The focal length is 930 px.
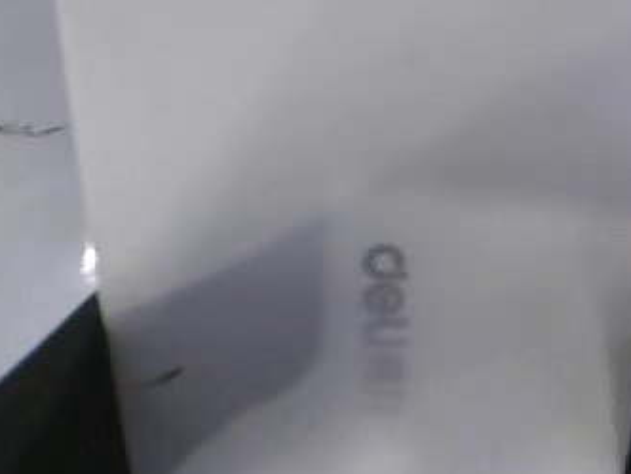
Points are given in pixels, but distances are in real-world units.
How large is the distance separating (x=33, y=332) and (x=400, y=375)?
0.077 meters

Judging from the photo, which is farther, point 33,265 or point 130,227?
point 33,265

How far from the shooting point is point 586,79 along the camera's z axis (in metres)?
0.088

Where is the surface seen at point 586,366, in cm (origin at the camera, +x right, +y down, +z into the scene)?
(3.0, 1.5, 10.5)

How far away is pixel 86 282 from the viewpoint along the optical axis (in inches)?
6.00

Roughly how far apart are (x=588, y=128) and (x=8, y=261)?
0.099 meters

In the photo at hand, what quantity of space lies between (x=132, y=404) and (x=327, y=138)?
40 millimetres

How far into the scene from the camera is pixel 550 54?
0.284 ft

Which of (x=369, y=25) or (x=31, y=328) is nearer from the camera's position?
(x=369, y=25)

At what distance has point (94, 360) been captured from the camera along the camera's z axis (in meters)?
0.100

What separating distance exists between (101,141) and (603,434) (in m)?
0.066

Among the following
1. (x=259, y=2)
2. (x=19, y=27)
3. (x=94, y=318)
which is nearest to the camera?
(x=259, y=2)

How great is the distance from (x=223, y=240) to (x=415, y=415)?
3.1cm

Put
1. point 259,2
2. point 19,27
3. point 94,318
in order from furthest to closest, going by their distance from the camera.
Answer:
1. point 19,27
2. point 94,318
3. point 259,2

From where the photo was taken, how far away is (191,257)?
0.325ft

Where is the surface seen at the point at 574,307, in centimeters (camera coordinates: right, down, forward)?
(2.8, 0.8, 10.1)

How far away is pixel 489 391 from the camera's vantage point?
0.106 m

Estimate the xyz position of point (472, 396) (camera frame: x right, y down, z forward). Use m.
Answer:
(0.018, 0.018, 0.107)

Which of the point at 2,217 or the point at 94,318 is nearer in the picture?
the point at 94,318

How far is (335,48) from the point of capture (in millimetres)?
87

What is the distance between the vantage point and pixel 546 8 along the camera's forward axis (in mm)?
84

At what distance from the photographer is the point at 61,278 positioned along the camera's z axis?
153 mm
